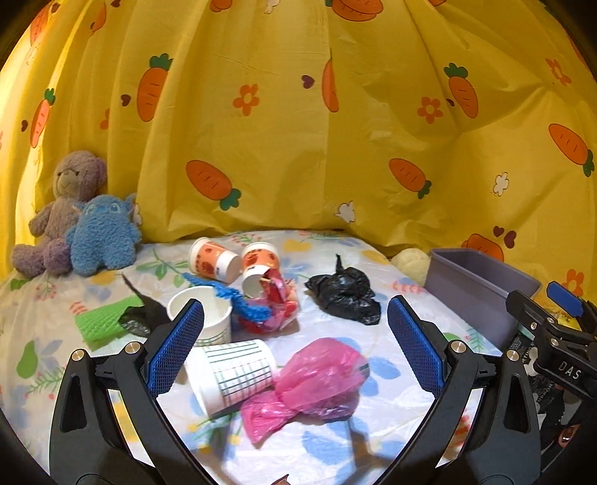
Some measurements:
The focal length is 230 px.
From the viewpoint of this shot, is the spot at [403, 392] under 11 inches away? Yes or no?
yes
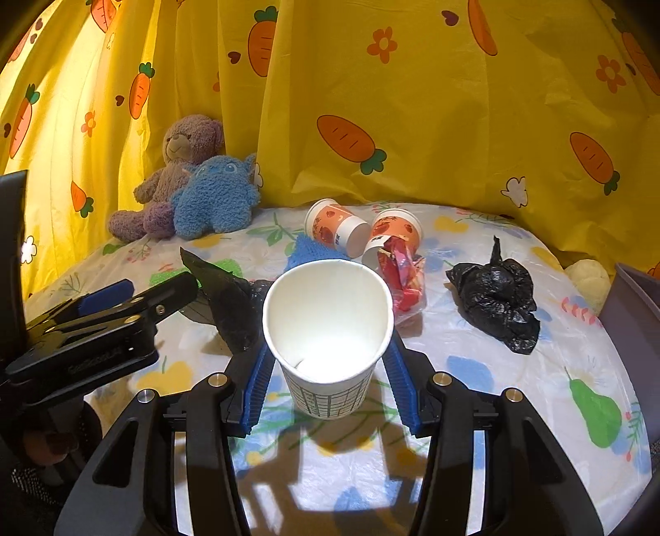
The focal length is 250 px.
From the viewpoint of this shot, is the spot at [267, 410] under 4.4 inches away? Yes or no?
no
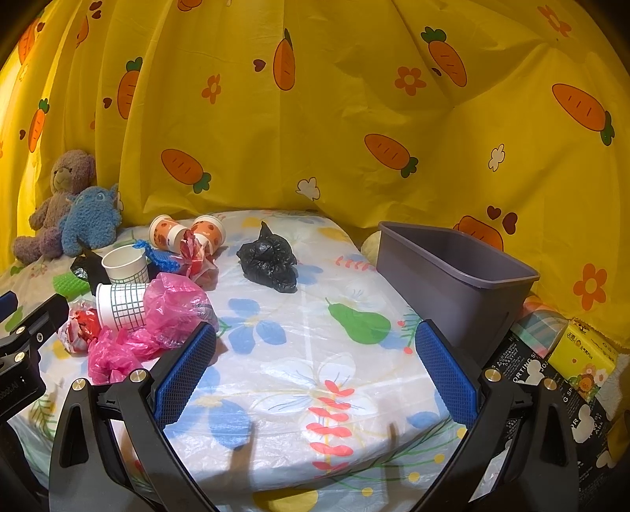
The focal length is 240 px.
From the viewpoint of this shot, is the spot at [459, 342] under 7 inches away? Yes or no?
no
